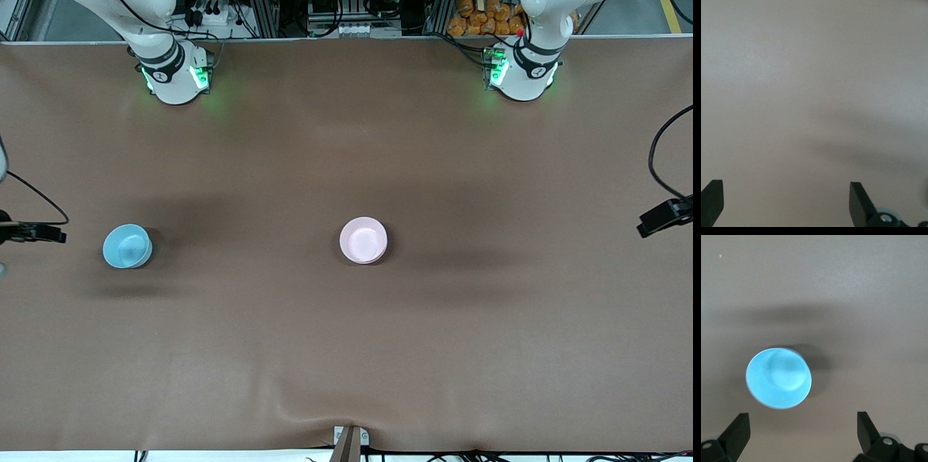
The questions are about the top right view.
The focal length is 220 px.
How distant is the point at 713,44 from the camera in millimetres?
537

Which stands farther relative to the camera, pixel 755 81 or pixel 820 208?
pixel 820 208

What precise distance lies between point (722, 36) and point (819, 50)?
0.828 ft

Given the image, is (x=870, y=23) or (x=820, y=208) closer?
(x=870, y=23)

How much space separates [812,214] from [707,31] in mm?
568

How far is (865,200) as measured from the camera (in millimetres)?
126

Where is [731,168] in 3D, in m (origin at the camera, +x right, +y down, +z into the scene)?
(-0.228, 0.152, 0.576)

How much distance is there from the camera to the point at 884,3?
1.793 ft

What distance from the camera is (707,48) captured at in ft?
1.763

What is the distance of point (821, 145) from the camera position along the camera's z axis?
0.580m

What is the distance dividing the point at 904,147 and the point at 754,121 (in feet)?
1.341

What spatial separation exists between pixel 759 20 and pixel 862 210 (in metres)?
0.535

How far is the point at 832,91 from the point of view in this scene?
1.857 ft

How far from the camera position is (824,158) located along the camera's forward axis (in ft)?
1.918

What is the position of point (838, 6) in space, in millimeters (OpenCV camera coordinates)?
(60, -268, 542)

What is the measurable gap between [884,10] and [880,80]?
0.571ft

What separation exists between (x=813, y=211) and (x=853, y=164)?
173 millimetres

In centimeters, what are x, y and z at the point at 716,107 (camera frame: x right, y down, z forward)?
(-26.3, -1.7, 55.6)

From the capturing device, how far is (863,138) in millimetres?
584

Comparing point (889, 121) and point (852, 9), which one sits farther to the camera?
point (889, 121)

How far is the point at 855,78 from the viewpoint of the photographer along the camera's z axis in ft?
1.853
